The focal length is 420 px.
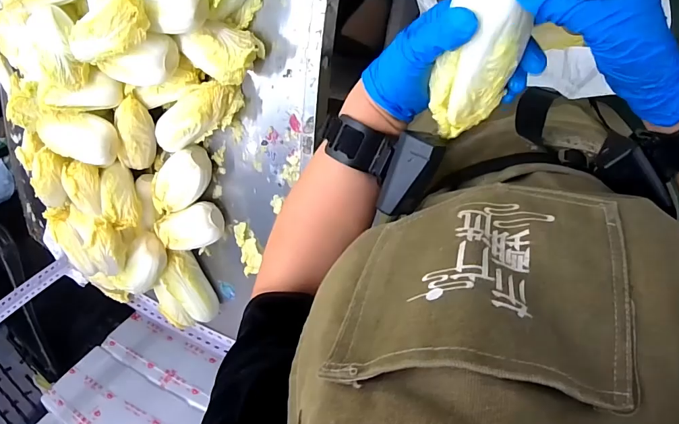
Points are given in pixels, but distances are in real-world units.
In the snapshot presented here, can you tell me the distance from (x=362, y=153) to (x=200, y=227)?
0.42m

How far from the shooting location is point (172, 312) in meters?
0.78

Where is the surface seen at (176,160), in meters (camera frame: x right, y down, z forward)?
(-0.261, -0.073, 0.620)

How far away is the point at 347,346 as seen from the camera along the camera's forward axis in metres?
0.18

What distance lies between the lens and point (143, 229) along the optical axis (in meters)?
0.70

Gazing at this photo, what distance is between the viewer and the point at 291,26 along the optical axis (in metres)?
0.51

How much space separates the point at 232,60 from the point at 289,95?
0.317ft

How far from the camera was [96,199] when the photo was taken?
64.6 centimetres

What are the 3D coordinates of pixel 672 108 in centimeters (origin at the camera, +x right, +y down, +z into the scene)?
(20.5, -5.8, 18.9)

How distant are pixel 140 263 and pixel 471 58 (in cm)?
64.0

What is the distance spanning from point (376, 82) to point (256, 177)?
1.199ft

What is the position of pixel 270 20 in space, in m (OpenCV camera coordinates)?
(-0.101, -0.251, 0.510)

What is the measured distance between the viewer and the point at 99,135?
546 millimetres

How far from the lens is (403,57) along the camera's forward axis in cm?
26.9

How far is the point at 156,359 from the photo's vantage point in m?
1.24

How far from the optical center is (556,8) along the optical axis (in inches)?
7.48

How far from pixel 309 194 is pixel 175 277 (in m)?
0.49
